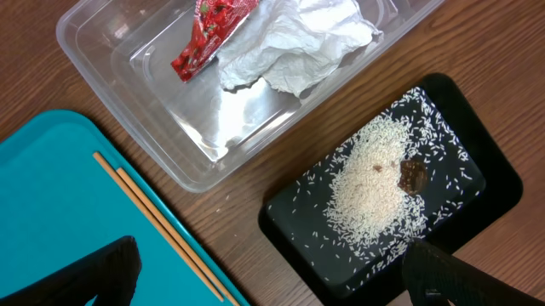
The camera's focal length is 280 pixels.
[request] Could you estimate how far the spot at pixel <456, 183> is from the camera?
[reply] about 13.9 inches
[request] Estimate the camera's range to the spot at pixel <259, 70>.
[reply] about 11.7 inches
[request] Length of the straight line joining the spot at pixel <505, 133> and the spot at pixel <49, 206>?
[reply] about 22.8 inches
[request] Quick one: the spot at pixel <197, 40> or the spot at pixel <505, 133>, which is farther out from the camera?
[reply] the spot at pixel <505, 133>
